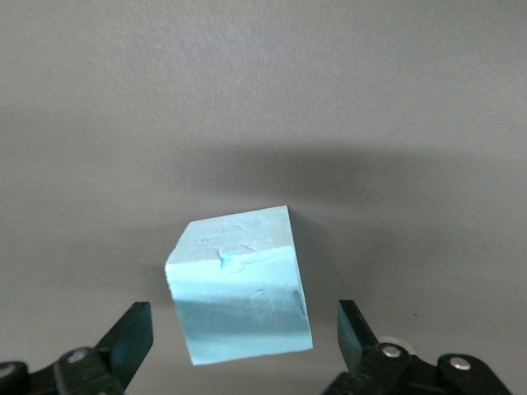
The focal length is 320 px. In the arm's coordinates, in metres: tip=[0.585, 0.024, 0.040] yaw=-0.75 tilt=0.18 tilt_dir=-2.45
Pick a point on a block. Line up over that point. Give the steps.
Block: at (233, 273)
Spot straight below the gripper: (246, 321)
Offset right in the picture ≈ -0.002 m
Offset up in the picture ≈ 0.038 m
Picture right, in the arm's axes = (cos(yaw), sin(yaw)) = (cos(-0.75), sin(-0.75)) = (0.732, -0.682)
Picture up, in the arm's axes = (-sin(yaw), cos(yaw)) = (0.682, 0.732)
Move = offset right × picture right + offset up × picture up = -0.002 × (0.732, -0.682) + 0.038 × (0.682, 0.732) = (0.024, 0.029) m
New position = tip + move = (0.585, 0.024) + (0.024, 0.029) = (0.609, 0.053) m
Length of the move = √(0.024² + 0.029²) = 0.038 m
Already lined up (within 0.02 m)? 0.038 ≥ 0.02, so no
